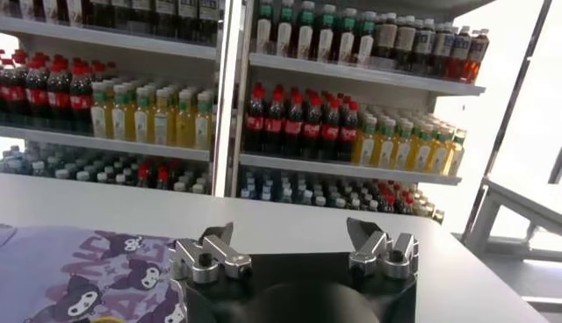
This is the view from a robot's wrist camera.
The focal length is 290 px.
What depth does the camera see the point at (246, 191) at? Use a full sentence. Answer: The scene depth at the point at (246, 191) is 45.2 in.
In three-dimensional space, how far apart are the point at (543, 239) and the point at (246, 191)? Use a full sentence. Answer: The distance from the point at (543, 239) to the point at (246, 191) is 89.7 in.
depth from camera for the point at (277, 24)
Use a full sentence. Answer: The point at (277, 24) sits 40.2 in from the camera.
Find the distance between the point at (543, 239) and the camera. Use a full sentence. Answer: Seen from the camera, the point at (543, 239) lies at a depth of 82.6 in.
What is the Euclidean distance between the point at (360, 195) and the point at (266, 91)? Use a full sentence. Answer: The actual distance between the point at (360, 195) and the point at (266, 91) is close to 24.6 in.
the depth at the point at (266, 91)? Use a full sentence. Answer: The photo places the point at (266, 91) at a depth of 52.5 in.
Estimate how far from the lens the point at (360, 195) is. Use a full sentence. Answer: The point at (360, 195) sits 49.3 in from the camera.
